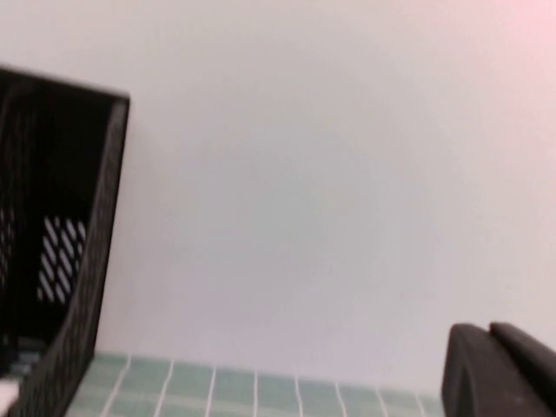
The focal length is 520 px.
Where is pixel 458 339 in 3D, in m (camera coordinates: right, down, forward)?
(0.038, 0.025, 0.107)

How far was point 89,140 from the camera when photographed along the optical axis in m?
0.451

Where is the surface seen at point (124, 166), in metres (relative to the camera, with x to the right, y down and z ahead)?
(-0.127, -0.042, 0.458)

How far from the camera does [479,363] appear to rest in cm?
9.3

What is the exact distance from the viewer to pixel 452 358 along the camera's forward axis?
0.363 ft

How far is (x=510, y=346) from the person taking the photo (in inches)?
3.93

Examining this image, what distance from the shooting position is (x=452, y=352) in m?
0.111

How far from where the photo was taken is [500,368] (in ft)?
0.299

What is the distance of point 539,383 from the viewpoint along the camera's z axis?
0.089 metres

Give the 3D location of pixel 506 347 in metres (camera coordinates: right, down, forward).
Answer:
(0.044, 0.025, 0.099)

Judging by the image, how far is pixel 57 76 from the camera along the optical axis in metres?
0.437

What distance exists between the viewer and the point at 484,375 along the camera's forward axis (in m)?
0.089
